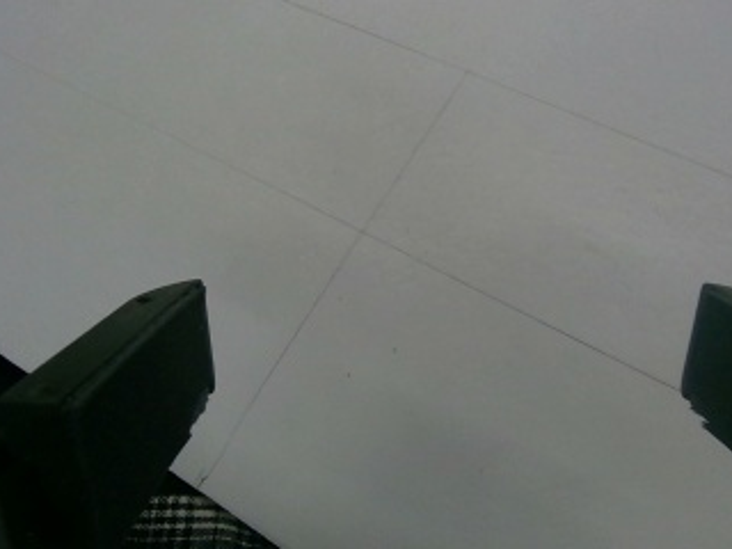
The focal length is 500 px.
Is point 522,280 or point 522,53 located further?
point 522,53

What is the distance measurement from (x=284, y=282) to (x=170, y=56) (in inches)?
5.35

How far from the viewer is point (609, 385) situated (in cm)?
17.1

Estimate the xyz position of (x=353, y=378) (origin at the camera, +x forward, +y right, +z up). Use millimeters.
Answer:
(183, -4, -38)

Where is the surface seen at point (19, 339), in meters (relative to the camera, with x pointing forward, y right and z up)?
(0.202, -0.135, -0.025)

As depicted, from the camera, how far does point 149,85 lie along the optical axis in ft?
0.795

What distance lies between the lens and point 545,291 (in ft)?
0.610

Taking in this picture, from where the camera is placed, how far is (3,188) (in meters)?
0.229

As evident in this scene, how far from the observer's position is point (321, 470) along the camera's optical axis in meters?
0.173

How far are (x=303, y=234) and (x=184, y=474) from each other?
0.322 ft

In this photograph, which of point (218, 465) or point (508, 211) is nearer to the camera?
point (218, 465)

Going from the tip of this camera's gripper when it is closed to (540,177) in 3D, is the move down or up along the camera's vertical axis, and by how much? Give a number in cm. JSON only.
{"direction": "up", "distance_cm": 4.7}

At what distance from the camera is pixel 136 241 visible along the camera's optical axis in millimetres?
213

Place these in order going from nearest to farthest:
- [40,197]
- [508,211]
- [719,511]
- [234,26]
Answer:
[719,511]
[508,211]
[40,197]
[234,26]

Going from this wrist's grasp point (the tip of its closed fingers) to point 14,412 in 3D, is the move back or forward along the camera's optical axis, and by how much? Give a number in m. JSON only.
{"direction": "back", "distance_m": 0.050}

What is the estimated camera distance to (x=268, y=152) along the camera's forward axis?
0.728 feet

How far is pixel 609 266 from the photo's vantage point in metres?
0.187

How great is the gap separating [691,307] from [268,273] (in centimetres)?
16.3

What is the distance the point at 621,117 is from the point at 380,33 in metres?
0.119

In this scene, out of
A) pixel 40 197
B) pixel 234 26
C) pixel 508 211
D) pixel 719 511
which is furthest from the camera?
pixel 234 26

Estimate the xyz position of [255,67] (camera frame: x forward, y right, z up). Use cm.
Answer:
(24.0, -5.2, 9.9)

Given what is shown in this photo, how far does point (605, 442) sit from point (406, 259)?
9.7cm

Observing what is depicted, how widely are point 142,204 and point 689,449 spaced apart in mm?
231

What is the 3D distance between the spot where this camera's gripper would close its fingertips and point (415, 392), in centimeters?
7.6

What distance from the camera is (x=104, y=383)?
66 mm

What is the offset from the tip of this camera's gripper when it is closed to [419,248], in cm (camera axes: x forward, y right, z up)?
(8.6, 0.5, 1.7)
